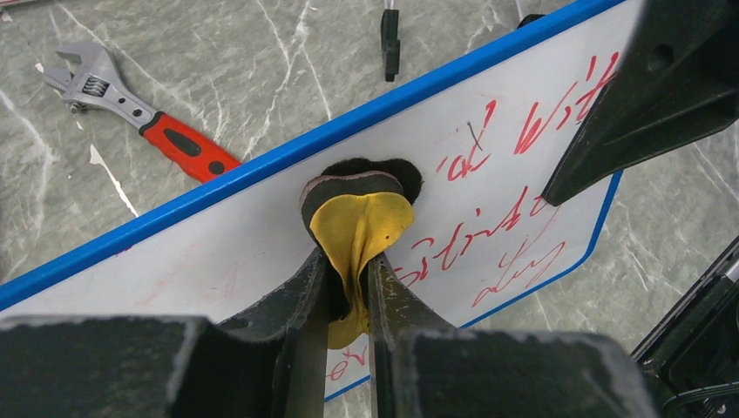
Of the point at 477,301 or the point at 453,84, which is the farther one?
the point at 477,301

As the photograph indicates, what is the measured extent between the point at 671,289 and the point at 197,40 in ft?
1.67

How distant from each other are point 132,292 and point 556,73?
6.64 inches

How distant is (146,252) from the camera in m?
0.12

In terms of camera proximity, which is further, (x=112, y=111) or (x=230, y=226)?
(x=112, y=111)

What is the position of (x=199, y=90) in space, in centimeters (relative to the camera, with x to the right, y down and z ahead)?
(-16.5, -11.8, 36.3)

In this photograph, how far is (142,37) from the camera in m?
0.38

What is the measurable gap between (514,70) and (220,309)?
0.14 metres

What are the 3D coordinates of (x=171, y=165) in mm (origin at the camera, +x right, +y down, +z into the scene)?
(-177, -42, 336)

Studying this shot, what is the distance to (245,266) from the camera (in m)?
0.14

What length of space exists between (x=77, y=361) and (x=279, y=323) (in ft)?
0.15

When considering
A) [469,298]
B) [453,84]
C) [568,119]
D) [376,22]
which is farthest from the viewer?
[376,22]

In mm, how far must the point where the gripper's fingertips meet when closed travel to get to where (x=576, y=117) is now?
107

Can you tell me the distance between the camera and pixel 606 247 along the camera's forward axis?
338mm

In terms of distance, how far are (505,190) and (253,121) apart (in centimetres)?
26.4

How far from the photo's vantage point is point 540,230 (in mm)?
213

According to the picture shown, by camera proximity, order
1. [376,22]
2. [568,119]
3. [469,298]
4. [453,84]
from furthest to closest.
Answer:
[376,22], [469,298], [568,119], [453,84]

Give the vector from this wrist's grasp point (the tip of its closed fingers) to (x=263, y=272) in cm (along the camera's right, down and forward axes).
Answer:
(-3.6, 0.7, 0.0)

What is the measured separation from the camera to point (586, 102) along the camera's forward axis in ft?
0.49

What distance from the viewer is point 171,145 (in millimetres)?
326

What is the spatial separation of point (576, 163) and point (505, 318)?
0.600 ft

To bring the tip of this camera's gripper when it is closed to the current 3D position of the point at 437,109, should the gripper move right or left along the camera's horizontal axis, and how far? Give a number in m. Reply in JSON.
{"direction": "right", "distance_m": 0.029}

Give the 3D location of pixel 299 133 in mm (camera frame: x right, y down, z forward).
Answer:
(-65, -73, 355)

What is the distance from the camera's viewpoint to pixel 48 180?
324 millimetres

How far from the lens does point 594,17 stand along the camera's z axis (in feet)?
0.40

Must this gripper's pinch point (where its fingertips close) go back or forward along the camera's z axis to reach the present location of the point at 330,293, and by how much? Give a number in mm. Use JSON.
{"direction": "back", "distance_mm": 26}

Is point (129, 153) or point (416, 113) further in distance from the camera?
point (129, 153)
